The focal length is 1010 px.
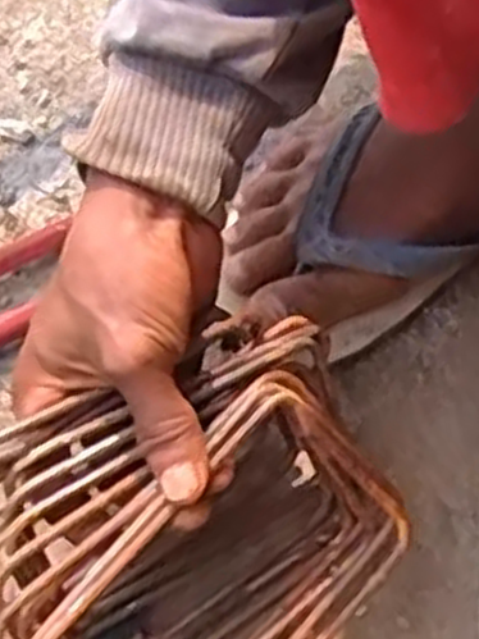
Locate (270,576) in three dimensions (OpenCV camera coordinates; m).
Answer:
(0.014, 0.112, 0.458)

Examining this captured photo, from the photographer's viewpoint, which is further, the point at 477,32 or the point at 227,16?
the point at 227,16

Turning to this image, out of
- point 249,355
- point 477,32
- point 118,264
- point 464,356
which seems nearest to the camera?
point 477,32

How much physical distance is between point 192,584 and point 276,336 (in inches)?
4.62

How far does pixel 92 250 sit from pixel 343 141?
0.186m

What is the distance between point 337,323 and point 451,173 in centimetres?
9.3

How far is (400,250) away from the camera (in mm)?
483

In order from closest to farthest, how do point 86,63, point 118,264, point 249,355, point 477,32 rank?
point 477,32
point 118,264
point 249,355
point 86,63

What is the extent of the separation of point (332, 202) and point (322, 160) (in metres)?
0.031

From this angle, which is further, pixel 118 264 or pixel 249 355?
pixel 249 355

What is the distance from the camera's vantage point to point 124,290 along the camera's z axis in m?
0.374

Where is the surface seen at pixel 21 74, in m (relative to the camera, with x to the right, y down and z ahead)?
(-0.125, -0.141, 0.572)

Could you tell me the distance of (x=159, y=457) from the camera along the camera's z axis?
0.384 m

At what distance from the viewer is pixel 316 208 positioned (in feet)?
1.639

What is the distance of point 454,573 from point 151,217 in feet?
0.714

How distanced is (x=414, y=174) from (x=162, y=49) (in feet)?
0.554

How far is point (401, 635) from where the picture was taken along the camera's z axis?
458 mm

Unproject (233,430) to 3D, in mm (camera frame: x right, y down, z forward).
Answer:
(-2, 42, 396)

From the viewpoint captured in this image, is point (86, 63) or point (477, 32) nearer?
point (477, 32)

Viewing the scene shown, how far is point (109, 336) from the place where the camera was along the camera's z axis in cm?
36.9

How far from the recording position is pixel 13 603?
384 mm

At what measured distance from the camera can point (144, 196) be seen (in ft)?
1.263

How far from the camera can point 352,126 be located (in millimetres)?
518
